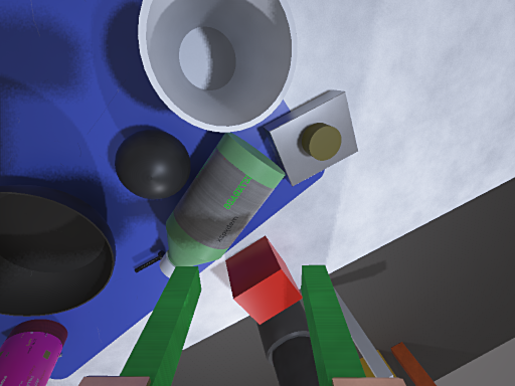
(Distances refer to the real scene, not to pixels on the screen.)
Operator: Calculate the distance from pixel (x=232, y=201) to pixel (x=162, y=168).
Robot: 58 millimetres
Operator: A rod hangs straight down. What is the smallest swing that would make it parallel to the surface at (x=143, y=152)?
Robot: 51°
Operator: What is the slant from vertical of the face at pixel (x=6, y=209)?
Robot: 90°
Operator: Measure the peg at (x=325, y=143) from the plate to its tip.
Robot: 17 millimetres
